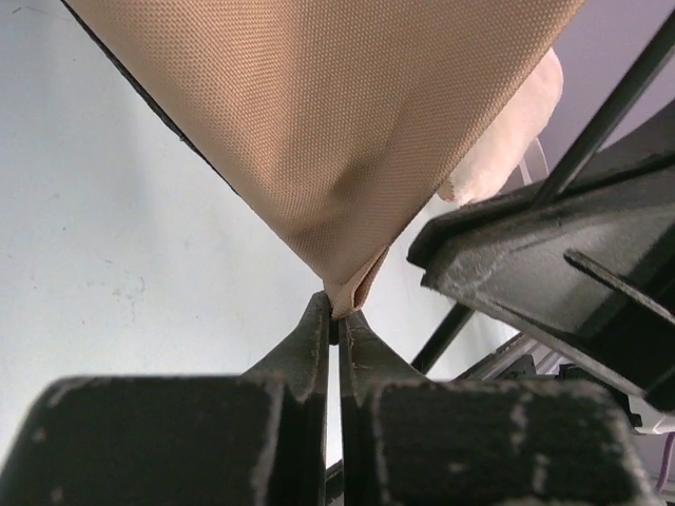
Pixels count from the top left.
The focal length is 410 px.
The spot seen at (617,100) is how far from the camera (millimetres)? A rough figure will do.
92 mm.
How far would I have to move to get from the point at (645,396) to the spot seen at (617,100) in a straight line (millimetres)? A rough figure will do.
84 mm.
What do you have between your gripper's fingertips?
The gripper is pinching the corner of a piece of tan woven fabric.
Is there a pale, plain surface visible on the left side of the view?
Yes, a pale, whitish surface fills much of the left side.
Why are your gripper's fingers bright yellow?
They aren't yellow; they're black.
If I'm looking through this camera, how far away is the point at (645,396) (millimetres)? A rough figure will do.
118 mm.
